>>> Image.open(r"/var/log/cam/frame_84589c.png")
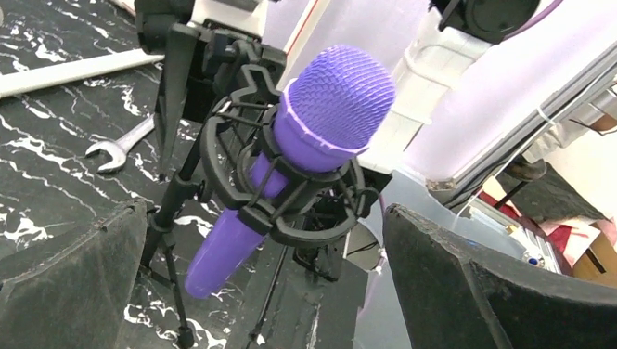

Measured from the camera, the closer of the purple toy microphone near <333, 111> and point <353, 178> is the purple toy microphone near <333, 111>.
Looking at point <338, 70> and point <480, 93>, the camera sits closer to point <338, 70>.
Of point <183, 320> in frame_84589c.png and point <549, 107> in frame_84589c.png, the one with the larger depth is point <549, 107> in frame_84589c.png.
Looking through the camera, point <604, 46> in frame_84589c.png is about 26.3 inches away.
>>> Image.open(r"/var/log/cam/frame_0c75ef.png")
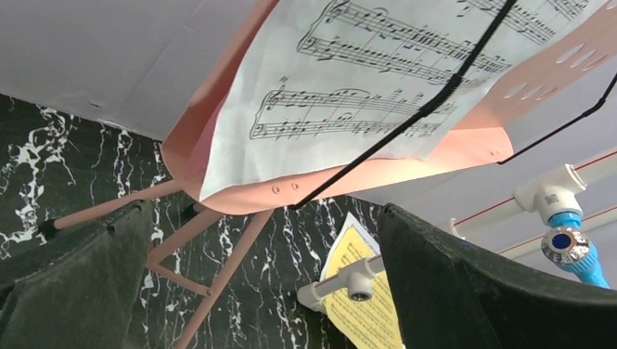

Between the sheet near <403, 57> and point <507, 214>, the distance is 16.0 inches.
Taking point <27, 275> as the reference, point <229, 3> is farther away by 17.3 inches.
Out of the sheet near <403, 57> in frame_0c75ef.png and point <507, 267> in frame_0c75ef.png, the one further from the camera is the sheet near <403, 57> in frame_0c75ef.png.
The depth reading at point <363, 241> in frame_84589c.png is 25.6 inches.
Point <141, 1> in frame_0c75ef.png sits 18.8 inches from the camera.
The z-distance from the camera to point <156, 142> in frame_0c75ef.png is 26.7 inches.
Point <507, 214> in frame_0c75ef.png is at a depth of 20.4 inches.
